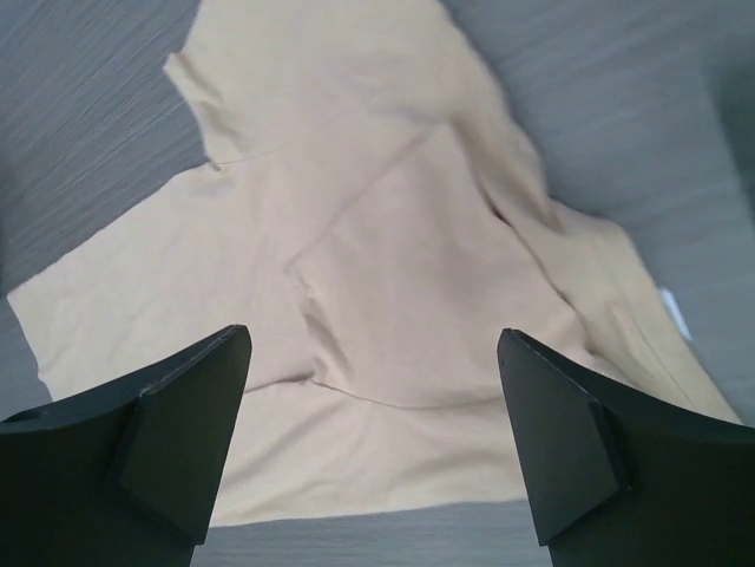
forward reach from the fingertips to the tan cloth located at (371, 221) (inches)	6
